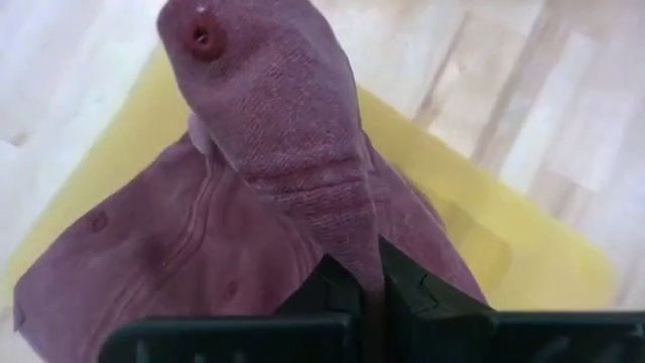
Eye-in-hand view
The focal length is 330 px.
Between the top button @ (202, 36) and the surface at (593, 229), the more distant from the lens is the surface at (593, 229).
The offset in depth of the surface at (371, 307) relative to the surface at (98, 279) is -60 mm.
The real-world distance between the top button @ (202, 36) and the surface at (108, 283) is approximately 116 mm.
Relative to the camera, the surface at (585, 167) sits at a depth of 234 mm.
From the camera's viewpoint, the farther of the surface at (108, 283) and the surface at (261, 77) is the surface at (108, 283).
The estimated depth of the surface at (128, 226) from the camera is 144 mm.
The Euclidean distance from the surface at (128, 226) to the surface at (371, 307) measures 120 mm.
